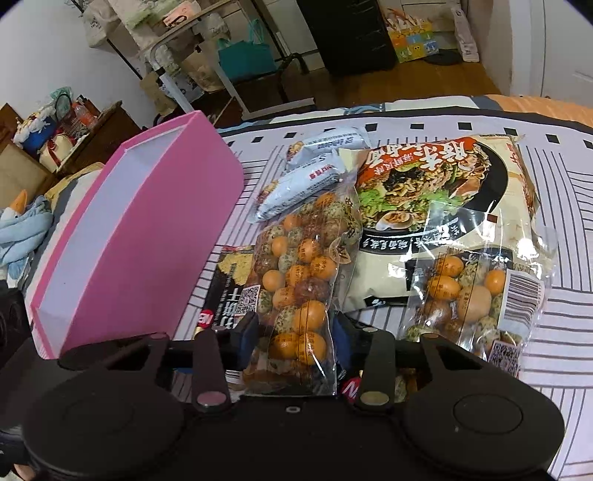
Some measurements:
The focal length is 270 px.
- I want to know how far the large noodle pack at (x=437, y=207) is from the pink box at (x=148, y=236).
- about 23.3 cm
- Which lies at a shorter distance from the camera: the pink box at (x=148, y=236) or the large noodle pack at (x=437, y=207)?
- the large noodle pack
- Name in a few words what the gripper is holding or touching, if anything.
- A clear packet of round snacks.
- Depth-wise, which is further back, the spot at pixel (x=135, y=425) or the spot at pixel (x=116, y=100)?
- the spot at pixel (x=116, y=100)
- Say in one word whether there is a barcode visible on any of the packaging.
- Yes
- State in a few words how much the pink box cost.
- Can't tell from the photo.
